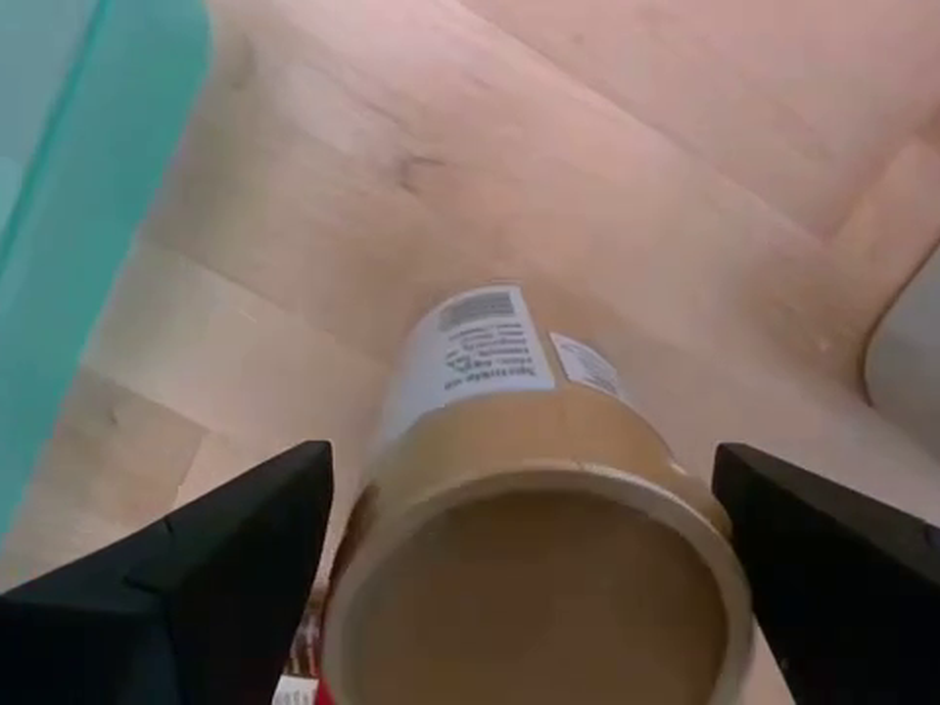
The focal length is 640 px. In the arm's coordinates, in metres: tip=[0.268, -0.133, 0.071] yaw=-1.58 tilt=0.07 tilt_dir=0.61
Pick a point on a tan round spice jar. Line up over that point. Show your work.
Tan round spice jar: at (523, 527)
Where the gripper would land: (526, 463)
Error right in the picture ≈ -0.002 m
Error up in the picture ≈ 0.003 m
Picture right, in the arm's axes = (cos(yaw), sin(yaw)) = (cos(-1.58), sin(-1.58)) = (-0.009, -1.000)
Picture up, in the arm's axes = (-sin(yaw), cos(yaw)) = (1.000, -0.009)
Move = error right * picture right + error up * picture up = -0.002 * (-0.009, -1.000) + 0.003 * (1.000, -0.009) = (0.003, 0.002) m
Goal = tip + move = (0.268, -0.133) + (0.003, 0.002) = (0.271, -0.131) m
Distance to move = sqrt(0.003^2 + 0.002^2) = 0.004 m
Lined up before moving (within 0.02 m)? 0.004 < 0.02, so yes
